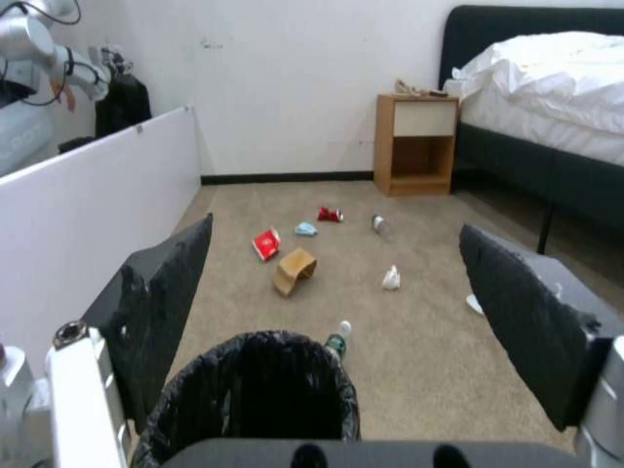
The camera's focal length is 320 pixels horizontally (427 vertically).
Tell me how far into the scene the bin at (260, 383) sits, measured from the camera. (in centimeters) 48.2cm
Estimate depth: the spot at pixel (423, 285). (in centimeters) 116.0cm
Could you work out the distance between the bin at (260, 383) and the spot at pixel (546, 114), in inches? 56.7in
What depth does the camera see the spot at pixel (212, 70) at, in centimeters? 195.6cm
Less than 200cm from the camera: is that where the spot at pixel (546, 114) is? Yes
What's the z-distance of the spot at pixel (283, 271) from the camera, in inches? 41.9in
